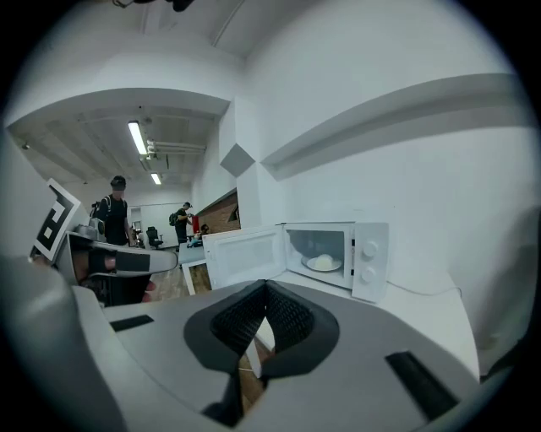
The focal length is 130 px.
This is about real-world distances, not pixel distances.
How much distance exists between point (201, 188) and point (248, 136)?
2808mm

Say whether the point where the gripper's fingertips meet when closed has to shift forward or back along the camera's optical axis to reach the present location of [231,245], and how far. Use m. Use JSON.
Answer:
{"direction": "forward", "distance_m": 0.364}

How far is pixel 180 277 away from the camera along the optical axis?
2.169 meters

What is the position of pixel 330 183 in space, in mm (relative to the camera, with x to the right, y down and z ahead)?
(347, -188, 685)

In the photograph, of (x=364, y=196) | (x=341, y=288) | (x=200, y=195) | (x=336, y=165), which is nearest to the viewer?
(x=341, y=288)

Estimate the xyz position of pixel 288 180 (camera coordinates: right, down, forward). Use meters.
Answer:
(0.137, -0.267, 0.946)

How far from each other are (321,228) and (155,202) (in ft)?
21.419

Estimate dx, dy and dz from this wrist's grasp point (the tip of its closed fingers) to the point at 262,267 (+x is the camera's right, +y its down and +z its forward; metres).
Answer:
(-0.030, 0.176, 0.441)

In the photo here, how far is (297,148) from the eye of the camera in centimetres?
78.3

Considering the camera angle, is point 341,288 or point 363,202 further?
point 363,202

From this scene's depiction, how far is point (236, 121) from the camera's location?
855mm

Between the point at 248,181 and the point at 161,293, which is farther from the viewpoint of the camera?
the point at 161,293

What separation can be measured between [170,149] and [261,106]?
9.486ft

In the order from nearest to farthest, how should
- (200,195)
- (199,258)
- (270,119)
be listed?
(270,119), (199,258), (200,195)

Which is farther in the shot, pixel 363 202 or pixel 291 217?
pixel 291 217

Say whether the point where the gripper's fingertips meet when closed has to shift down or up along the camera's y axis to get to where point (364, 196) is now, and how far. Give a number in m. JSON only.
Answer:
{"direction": "up", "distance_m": 0.152}

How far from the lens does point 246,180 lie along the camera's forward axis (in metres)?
1.097

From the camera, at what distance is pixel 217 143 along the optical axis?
6.354 feet

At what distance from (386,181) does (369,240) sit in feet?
1.243

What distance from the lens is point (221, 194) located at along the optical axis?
6.229ft

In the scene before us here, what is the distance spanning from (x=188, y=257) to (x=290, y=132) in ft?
4.452

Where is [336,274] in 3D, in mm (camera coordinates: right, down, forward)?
(257, 232, 446)

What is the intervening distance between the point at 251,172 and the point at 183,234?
354.6cm

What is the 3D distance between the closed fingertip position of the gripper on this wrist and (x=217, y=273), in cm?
40.9

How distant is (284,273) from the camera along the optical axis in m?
0.611

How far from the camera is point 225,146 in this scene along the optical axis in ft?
3.399

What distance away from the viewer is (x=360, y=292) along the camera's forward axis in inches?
12.60
